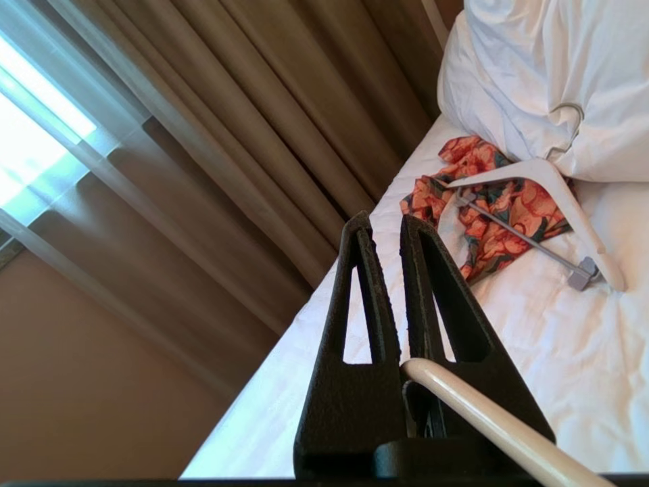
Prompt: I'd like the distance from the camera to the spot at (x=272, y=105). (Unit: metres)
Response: 1.58 m

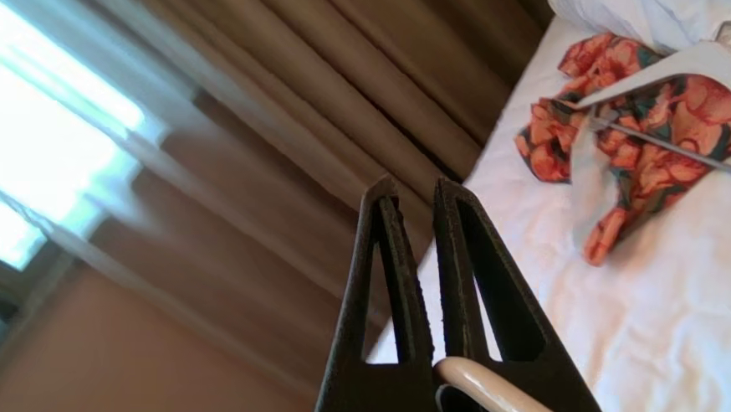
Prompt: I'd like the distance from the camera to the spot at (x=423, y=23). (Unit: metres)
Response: 1.73 m

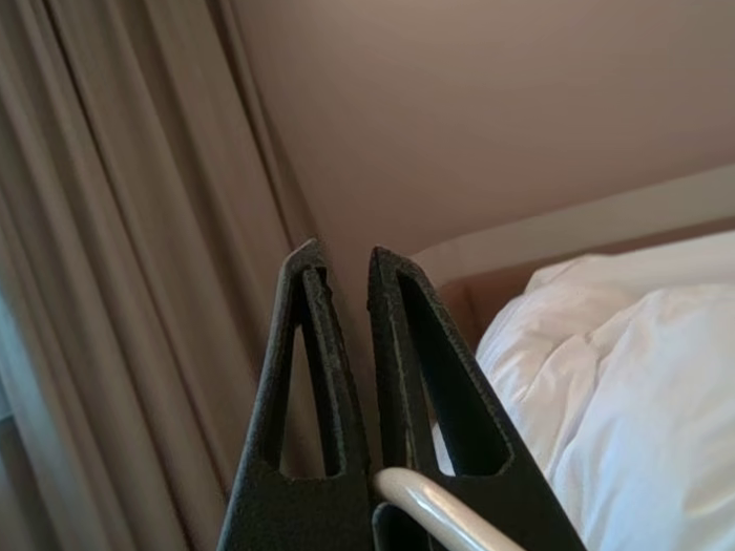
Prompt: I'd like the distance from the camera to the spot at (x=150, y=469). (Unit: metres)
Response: 1.63 m

